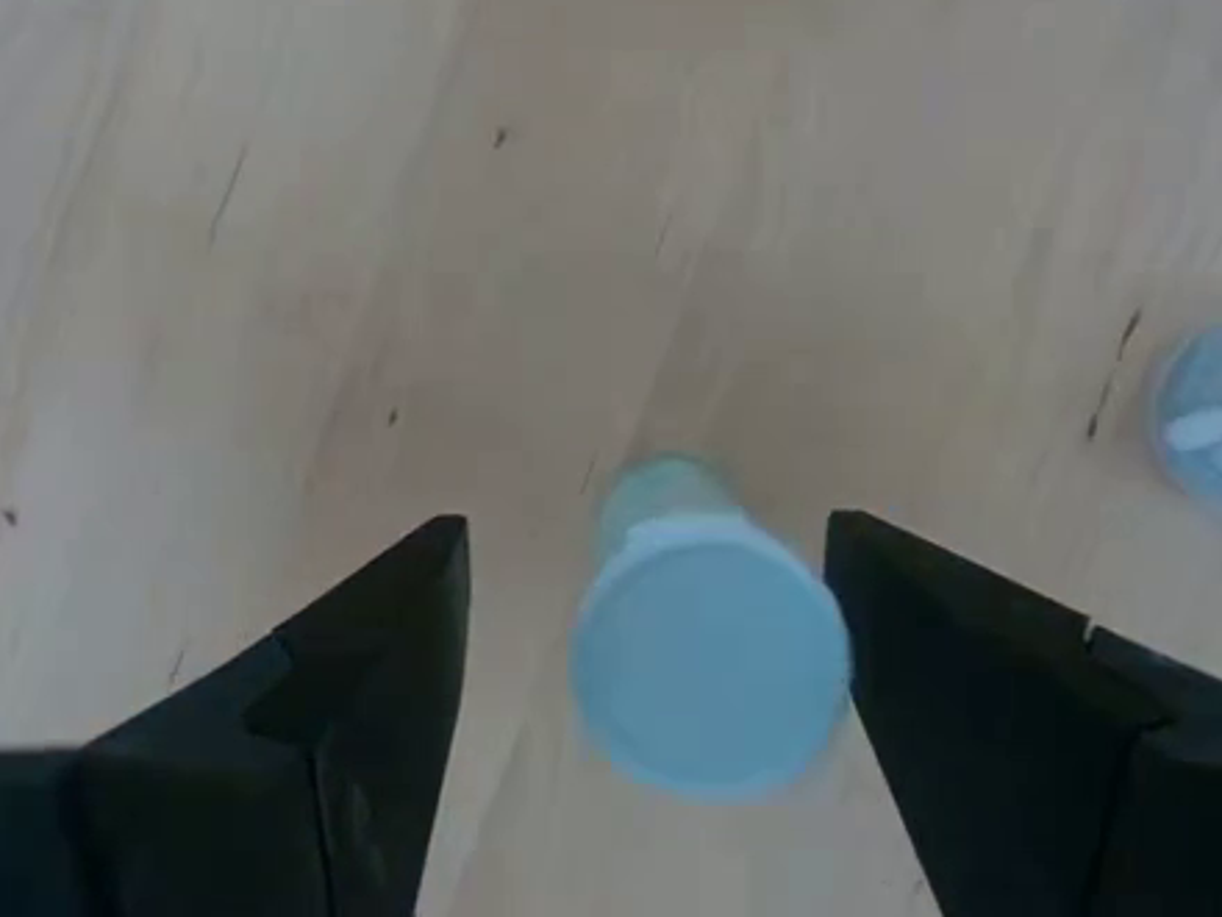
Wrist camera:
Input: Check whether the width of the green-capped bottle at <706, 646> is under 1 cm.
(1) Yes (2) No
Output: 2
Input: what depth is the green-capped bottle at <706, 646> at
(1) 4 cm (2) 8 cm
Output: 2
